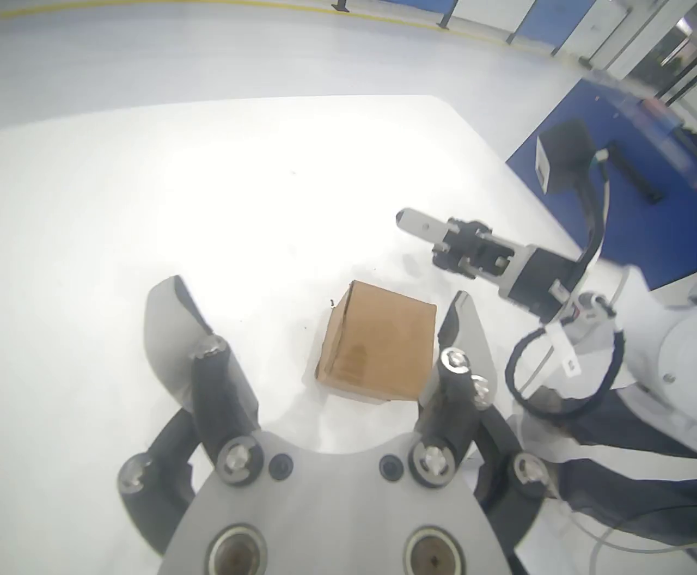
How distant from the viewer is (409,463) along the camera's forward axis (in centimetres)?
6.0

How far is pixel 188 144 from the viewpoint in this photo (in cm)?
34.8

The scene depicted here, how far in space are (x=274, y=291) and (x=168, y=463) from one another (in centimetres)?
22.7

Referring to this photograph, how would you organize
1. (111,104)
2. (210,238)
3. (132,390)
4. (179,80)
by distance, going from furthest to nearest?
(179,80)
(111,104)
(210,238)
(132,390)

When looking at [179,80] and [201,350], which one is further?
[179,80]

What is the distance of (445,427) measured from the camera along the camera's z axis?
0.070 meters

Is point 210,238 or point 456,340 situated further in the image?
point 210,238

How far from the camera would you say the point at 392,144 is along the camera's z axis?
18.61 inches

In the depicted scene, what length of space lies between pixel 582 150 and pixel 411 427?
27.9 centimetres

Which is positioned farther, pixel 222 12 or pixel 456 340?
pixel 222 12

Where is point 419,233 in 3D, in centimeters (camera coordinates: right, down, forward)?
(7.2, -4.8, 23.3)

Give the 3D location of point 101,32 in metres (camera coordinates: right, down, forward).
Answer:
(-1.530, -1.644, 1.452)

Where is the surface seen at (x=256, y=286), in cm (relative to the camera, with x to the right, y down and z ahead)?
(-9.0, -0.1, 28.7)

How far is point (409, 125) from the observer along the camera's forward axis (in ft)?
1.689

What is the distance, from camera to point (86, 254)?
25.3 centimetres

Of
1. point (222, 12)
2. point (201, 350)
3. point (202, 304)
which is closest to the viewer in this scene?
point (201, 350)

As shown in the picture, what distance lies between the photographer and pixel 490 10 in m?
2.744

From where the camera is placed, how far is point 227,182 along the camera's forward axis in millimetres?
339

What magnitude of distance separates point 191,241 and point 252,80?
1821 mm

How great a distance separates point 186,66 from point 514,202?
6.485ft

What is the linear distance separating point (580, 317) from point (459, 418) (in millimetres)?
192

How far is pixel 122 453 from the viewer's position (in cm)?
19.4

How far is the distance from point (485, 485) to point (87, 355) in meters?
0.300
